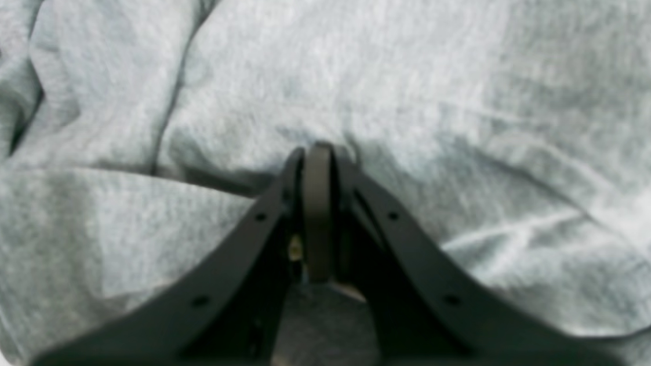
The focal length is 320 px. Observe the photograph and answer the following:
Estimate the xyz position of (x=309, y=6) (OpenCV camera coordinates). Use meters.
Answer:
(-0.006, -0.065, 0.118)

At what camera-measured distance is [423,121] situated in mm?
107

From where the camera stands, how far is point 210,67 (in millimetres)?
132

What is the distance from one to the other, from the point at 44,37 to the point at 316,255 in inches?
6.88

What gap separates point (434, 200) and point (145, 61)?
128mm

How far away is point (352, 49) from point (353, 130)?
3.0cm

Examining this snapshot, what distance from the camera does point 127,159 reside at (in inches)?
5.29

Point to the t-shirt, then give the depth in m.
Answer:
(420, 94), 0.110 m

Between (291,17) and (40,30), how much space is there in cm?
13.3

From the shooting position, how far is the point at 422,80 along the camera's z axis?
110mm

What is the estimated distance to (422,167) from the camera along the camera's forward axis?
108 millimetres

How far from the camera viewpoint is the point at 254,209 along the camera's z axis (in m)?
0.09

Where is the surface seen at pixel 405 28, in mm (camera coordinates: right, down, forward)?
(28, -54, 110)

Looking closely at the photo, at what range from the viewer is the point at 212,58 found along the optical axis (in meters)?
0.13

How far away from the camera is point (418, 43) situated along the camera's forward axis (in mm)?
110

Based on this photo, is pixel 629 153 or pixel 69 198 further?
pixel 69 198

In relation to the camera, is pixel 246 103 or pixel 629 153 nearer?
pixel 629 153
